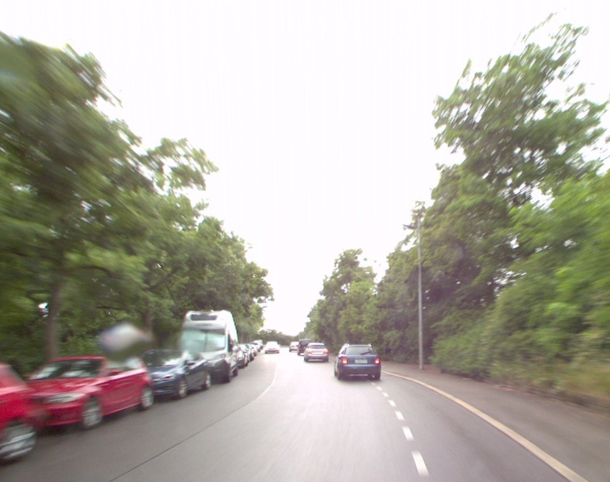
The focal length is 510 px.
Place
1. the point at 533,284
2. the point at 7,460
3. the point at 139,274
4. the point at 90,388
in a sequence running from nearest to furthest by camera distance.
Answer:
the point at 7,460
the point at 90,388
the point at 533,284
the point at 139,274

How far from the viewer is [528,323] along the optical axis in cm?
1317

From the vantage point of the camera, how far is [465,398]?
1169cm

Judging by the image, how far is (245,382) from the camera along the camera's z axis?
1986cm

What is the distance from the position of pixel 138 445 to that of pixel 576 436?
674 cm

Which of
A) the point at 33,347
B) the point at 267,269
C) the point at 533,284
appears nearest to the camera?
the point at 533,284

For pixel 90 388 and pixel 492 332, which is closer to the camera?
pixel 90 388

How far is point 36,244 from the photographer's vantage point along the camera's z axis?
485 inches

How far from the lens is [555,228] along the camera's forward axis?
45.5 ft

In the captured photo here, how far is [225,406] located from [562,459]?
870 cm

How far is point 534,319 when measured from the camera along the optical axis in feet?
41.1

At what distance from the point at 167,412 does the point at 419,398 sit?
613 cm

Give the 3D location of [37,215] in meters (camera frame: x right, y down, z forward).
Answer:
(-6.19, -0.44, 13.84)

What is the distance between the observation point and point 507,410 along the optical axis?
940 centimetres

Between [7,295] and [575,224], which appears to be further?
[7,295]

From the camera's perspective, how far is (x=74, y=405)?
391 inches

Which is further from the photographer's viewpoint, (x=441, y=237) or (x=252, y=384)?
(x=441, y=237)

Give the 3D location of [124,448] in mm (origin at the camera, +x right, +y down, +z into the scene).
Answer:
(-2715, 3160, 8007)

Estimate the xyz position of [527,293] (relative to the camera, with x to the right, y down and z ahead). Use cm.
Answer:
(633, 139, 1352)

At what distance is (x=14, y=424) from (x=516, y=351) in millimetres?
11719

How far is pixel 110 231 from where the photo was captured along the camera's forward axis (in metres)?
15.1

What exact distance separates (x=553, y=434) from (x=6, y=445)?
25.3 feet

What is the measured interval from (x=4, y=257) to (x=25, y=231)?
4.36ft
